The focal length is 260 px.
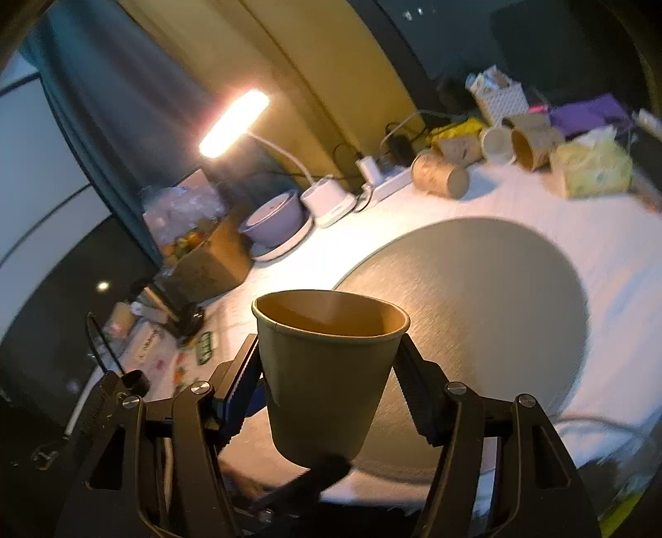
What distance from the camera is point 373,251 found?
37.7 cm

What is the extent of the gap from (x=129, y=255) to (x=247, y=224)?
0.38 m

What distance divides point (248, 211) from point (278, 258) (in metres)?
0.20

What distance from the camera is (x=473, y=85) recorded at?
33.7cm

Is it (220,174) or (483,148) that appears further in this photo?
(220,174)

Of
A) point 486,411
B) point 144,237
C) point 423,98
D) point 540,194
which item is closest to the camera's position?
point 486,411

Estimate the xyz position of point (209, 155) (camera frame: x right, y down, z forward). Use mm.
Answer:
(-219, -213, 398)

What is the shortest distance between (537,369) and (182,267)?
0.65 meters

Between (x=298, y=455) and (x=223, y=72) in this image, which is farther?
(x=223, y=72)

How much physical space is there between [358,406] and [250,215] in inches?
23.32

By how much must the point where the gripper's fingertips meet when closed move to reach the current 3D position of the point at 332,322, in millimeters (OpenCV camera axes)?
(1, -9, 8)

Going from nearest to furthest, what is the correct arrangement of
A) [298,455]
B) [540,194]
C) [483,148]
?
[298,455], [540,194], [483,148]

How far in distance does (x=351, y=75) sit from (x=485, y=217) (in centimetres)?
39.1

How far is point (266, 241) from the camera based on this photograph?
0.57 meters

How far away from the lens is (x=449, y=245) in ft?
0.94

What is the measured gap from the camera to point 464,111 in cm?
49.1

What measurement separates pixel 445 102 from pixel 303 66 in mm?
359

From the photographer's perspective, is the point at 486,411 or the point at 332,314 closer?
the point at 486,411

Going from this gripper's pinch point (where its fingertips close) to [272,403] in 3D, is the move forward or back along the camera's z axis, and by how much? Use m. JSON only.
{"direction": "back", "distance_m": 0.032}

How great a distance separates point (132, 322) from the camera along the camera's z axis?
1.484ft

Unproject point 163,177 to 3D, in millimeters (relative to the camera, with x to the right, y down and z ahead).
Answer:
(-477, -272, 591)

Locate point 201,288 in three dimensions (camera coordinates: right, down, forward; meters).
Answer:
(-0.314, 0.043, 0.575)

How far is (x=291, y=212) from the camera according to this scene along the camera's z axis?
548 millimetres

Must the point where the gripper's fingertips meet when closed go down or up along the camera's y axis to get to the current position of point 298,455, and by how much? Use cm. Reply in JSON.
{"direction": "down", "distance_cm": 4.7}

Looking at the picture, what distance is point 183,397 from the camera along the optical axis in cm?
6.7

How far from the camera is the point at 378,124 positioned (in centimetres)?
47.9

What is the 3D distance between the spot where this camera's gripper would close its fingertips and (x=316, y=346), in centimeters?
5.1
